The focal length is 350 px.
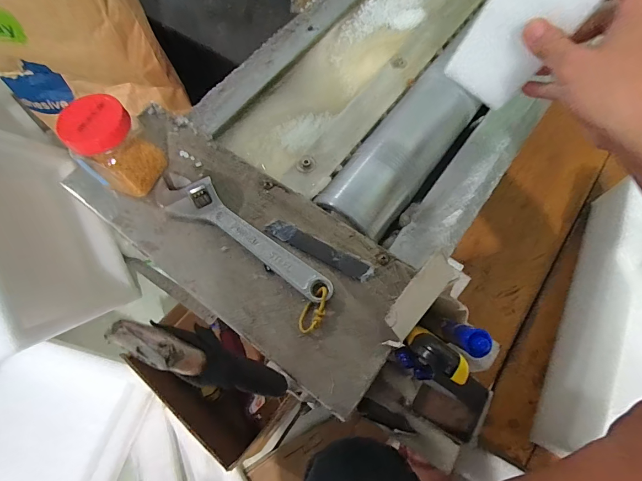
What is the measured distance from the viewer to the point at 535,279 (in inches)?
23.18

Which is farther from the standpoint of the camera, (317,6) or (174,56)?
(174,56)

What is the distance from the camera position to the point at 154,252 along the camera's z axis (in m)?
0.319

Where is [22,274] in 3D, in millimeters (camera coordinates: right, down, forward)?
(-547, 62, 649)

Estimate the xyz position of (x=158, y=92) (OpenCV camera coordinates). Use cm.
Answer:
(-36.0, -32.7, 78.2)

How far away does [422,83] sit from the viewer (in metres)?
0.403

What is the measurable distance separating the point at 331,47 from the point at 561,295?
52.2cm

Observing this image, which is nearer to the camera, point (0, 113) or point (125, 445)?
point (125, 445)

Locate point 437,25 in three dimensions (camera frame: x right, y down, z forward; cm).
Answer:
(14.8, -27.2, 44.8)

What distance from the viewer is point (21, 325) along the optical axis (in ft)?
1.950

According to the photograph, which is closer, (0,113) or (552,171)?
(552,171)

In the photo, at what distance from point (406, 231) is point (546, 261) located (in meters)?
0.385

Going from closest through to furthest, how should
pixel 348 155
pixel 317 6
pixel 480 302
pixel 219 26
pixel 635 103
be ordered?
pixel 635 103 < pixel 348 155 < pixel 317 6 < pixel 480 302 < pixel 219 26

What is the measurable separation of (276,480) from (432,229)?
72.8 cm

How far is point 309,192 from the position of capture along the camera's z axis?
1.165ft

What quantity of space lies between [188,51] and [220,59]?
0.089 metres

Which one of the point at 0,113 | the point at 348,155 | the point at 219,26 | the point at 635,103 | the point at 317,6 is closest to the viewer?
the point at 635,103

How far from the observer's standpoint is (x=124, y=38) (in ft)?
1.996

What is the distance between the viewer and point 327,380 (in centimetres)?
26.6

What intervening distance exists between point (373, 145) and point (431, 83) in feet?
0.351

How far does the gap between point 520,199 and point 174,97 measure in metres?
0.749

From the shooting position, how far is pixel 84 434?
0.925 metres

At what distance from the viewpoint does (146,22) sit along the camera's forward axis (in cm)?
66.2
